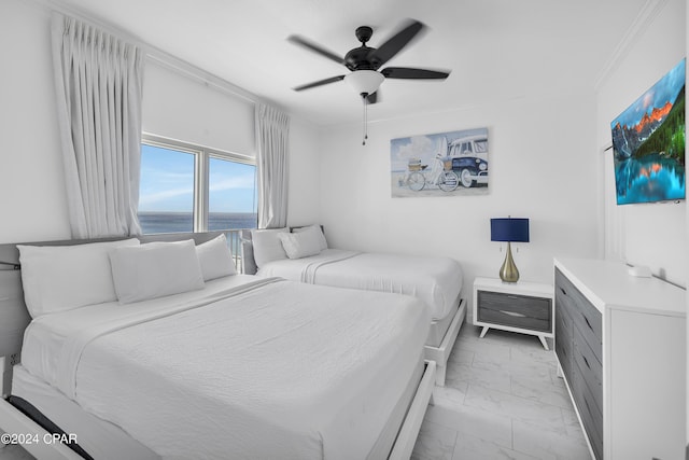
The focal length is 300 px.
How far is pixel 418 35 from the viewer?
1826 mm

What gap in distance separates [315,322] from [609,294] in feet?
4.68

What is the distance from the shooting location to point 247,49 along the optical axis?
2523 mm

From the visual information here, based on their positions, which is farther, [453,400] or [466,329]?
[466,329]

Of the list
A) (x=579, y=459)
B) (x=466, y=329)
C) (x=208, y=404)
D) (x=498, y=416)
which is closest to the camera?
(x=208, y=404)

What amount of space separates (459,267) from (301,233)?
197 centimetres

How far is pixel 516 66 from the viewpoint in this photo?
277 cm

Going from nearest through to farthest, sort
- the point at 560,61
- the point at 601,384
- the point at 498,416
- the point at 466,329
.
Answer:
the point at 601,384 < the point at 498,416 < the point at 560,61 < the point at 466,329

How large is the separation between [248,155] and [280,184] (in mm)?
575

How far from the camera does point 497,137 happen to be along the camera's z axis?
144 inches

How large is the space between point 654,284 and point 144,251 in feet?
10.0

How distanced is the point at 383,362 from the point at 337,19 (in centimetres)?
221

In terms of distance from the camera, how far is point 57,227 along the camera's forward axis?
6.70 ft

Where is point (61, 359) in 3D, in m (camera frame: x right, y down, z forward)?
(-1.33, 0.61, 1.41)

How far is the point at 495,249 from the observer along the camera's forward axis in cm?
369

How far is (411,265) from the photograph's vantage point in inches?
128

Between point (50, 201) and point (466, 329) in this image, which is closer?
point (50, 201)

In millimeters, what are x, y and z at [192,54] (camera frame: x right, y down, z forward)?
(-1332, -1535, 2617)

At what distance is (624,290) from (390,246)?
297 centimetres

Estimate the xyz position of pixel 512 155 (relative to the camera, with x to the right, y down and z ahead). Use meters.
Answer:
(2.03, -0.89, 3.60)

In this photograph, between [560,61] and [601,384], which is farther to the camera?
[560,61]

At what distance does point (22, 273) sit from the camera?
1747mm

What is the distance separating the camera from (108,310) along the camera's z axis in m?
1.77
